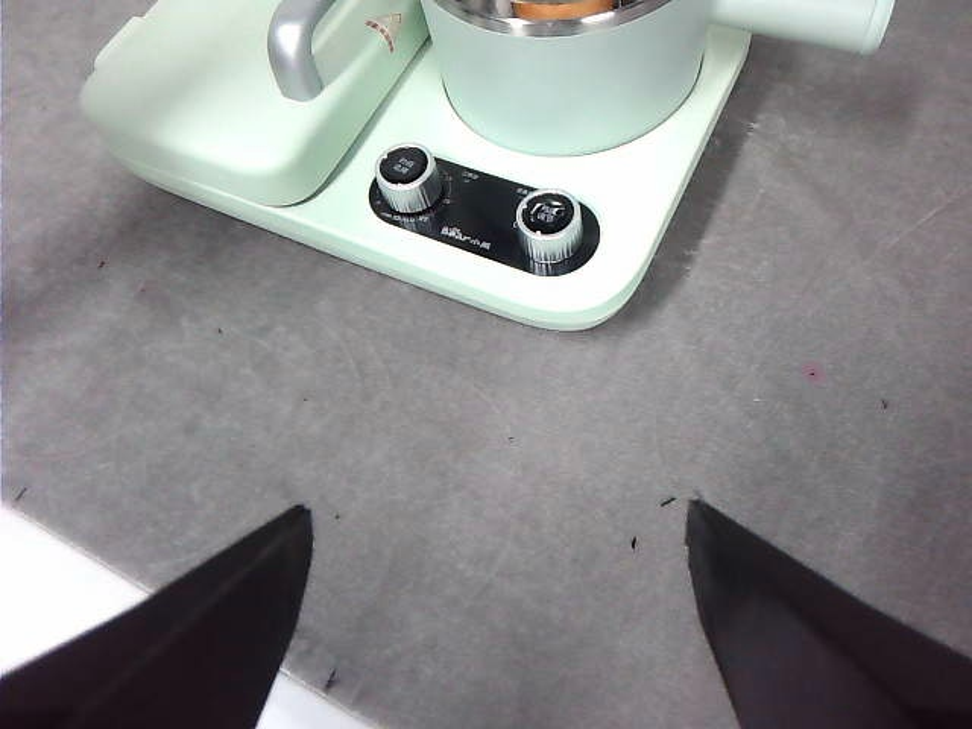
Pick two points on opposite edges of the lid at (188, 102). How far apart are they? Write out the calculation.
Actual size ≈ 17.5 cm
Edge pixels: (82, 102), (380, 102)
Size in pixels = 380 − 82 = 298 px
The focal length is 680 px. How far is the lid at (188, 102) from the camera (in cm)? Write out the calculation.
Depth = focal length × actual size ÷ size in pixels = 680 × 17.5 ÷ 298 = 39.9 cm
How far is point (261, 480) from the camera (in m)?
0.38
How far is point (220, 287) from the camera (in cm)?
44.3
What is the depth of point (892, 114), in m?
0.43
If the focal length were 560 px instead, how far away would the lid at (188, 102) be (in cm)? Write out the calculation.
Depth = focal length × actual size ÷ size in pixels = 560 × 17.5 ÷ 298 = 32.9 cm
